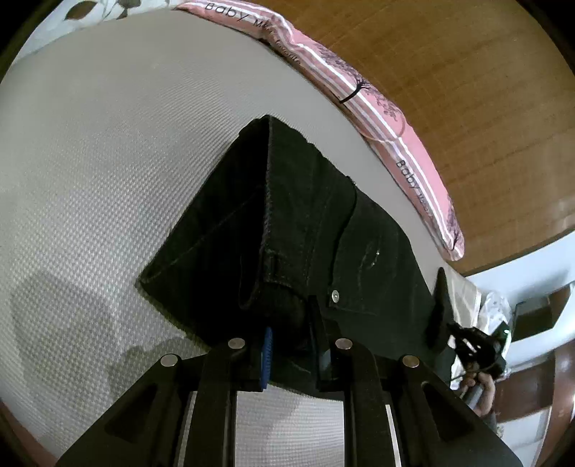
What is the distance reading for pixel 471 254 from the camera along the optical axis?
77.6 centimetres

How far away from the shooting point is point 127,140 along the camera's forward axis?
0.121 metres

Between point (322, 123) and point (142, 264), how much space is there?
13.64 inches

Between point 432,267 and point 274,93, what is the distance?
1.894 feet

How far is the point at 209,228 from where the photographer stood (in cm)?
13.6

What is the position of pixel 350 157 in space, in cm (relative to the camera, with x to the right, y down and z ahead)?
(10.7, -14.9, 35.7)

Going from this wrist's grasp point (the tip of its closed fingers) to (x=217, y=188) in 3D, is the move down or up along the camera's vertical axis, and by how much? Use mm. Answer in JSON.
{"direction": "up", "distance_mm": 75}

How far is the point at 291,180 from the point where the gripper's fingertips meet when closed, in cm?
7.4

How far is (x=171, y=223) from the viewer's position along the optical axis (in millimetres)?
133

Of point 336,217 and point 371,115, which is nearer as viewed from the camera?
point 336,217

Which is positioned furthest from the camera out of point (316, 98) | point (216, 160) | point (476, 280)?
point (476, 280)

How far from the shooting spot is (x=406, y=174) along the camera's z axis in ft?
1.549

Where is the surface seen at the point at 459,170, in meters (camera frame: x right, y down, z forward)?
(0.577, -0.246, 0.556)

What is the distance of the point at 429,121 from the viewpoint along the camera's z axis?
0.493 metres

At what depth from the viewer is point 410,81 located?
0.427 m

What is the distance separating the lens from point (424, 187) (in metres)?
0.489

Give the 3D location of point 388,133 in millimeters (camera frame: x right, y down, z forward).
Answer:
(222, -244, 416)

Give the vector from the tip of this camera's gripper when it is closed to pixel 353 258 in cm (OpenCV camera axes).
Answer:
(6.1, -2.0, 7.4)

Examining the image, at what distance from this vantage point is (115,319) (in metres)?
0.090

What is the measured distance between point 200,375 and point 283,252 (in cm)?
6.7

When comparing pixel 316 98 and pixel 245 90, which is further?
pixel 316 98

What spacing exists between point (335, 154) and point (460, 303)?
3.294 ft

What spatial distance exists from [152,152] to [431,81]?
0.684 metres

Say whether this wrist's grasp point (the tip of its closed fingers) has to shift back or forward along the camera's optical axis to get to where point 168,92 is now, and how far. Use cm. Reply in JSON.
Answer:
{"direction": "forward", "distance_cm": 2.6}

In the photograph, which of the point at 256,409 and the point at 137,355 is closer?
the point at 137,355

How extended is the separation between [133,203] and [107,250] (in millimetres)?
36

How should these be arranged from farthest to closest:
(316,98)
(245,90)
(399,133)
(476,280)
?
1. (476,280)
2. (399,133)
3. (316,98)
4. (245,90)
